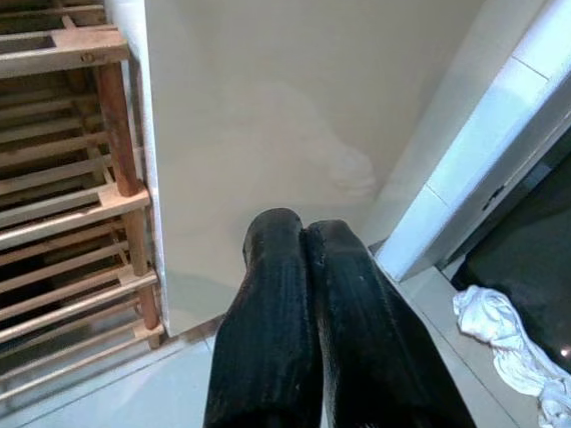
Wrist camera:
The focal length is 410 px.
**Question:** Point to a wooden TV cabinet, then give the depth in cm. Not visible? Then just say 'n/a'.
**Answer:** n/a

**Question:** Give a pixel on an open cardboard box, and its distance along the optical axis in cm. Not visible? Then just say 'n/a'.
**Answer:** n/a

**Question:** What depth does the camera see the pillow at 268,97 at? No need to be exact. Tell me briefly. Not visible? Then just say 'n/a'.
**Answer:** n/a

**Question:** Locate the white cloth and estimate the distance from the camera (cm). Not visible? Then just say 'n/a'.
**Answer:** 514,355, 96 cm

